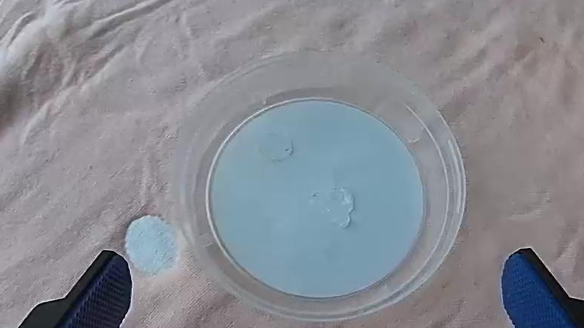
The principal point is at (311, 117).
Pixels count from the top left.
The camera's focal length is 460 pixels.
- What translation vector, in cm, points from the camera to the shallow white ribbed plastic lid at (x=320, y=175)? Axes: x right, y up, z forward.
= (0.3, -1.7, 16.1)
